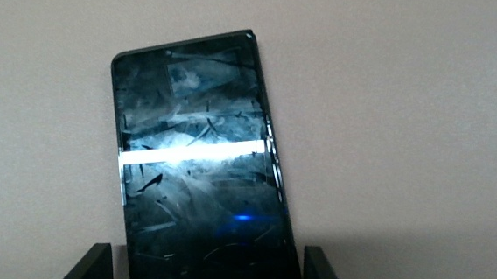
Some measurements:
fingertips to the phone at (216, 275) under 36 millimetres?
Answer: yes
